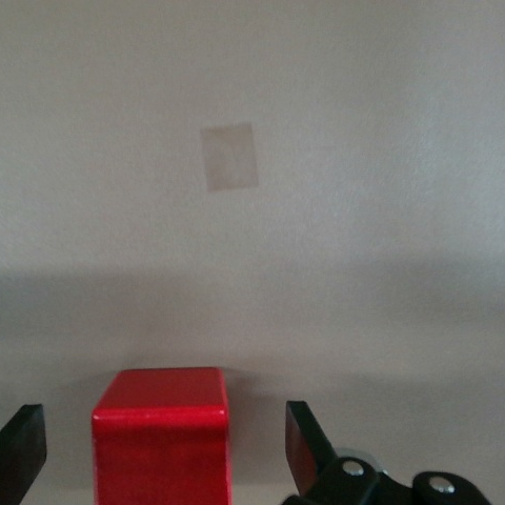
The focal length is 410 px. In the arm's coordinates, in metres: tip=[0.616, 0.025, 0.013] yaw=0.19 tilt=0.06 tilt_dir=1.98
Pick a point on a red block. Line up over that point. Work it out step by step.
Red block: pixel (159, 420)
Going straight down, the gripper lands at: (168, 411)
Offset right in the picture ~ -0.001 m
Offset up in the picture ~ 0.004 m
Picture right, in the arm's axes = (cos(yaw), sin(yaw)) = (cos(0.19), sin(0.19)) = (0.982, 0.189)
Picture up, in the arm's axes = (-sin(yaw), cos(yaw)) = (-0.189, 0.982)
Move = offset right * picture right + offset up * picture up = -0.001 * (0.982, 0.189) + 0.004 * (-0.189, 0.982) = (-0.002, 0.004) m
New position = tip + move = (0.616, 0.025) + (-0.002, 0.004) = (0.614, 0.029) m
Length of the move = sqrt((-0.002)**2 + 0.004**2) = 0.004 m
Lined up already (within 0.02 m)? 0.004 < 0.02, so yes
